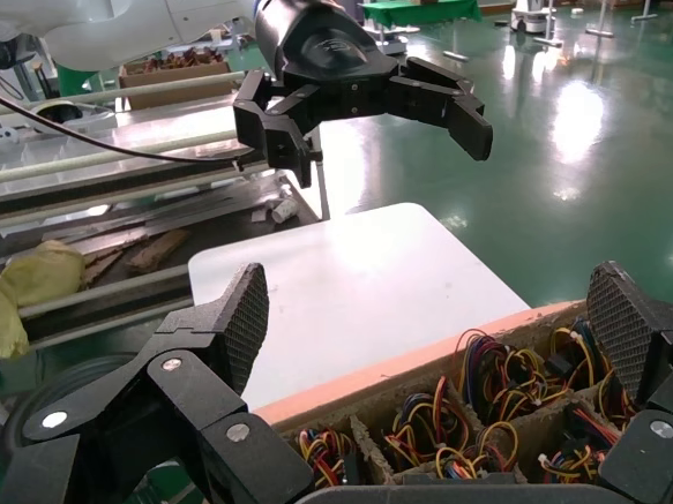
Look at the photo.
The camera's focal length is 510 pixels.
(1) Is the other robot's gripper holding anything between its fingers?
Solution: No, it's empty
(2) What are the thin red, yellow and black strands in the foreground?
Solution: Bundles of cables
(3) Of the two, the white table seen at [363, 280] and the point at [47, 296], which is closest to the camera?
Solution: The white table seen at [363, 280].
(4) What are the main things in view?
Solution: Robot grippers, a white table, a cardboard box of wires, metal rails, a green floor
